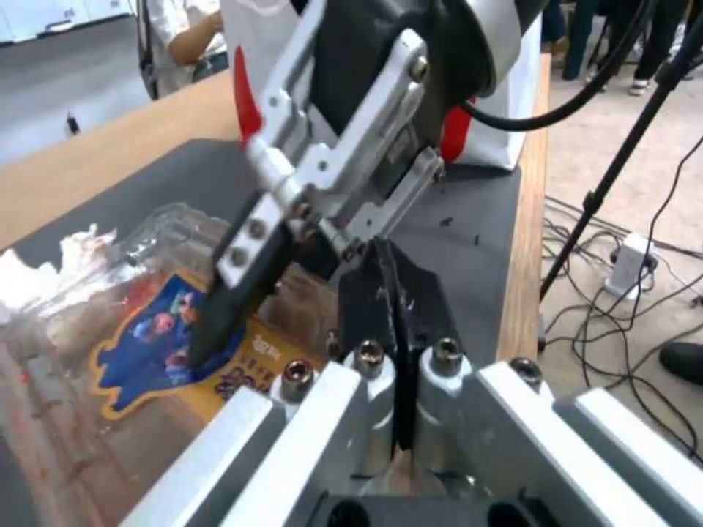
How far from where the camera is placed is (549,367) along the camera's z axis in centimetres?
113.3

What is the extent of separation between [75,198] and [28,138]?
272.9 cm

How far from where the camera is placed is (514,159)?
0.294m

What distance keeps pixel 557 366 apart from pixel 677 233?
2.911ft

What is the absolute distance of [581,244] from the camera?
1.534 meters

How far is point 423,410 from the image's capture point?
0.091 m

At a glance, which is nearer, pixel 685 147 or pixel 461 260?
pixel 461 260

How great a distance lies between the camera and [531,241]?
0.233 meters

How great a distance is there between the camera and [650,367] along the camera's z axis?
109.5 centimetres

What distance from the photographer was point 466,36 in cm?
11.8

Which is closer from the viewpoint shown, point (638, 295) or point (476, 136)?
point (476, 136)

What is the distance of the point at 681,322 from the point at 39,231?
166.4cm

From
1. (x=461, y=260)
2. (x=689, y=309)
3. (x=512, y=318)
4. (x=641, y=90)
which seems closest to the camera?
(x=512, y=318)

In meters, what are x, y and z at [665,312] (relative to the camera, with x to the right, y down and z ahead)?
(1.101, 0.127, 1.226)

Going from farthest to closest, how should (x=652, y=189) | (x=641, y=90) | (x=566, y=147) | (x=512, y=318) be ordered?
(x=641, y=90)
(x=566, y=147)
(x=652, y=189)
(x=512, y=318)

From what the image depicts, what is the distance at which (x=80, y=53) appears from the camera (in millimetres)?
2475

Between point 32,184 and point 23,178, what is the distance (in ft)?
0.098

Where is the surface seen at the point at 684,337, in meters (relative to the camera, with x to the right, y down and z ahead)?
(1.096, 0.179, 1.152)

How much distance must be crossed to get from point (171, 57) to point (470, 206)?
1931 millimetres

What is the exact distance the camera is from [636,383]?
1065mm

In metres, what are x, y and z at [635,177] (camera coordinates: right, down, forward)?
(1.512, -0.346, 1.864)

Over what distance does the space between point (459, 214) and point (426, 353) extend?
180mm

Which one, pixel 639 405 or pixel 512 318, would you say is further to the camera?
pixel 639 405
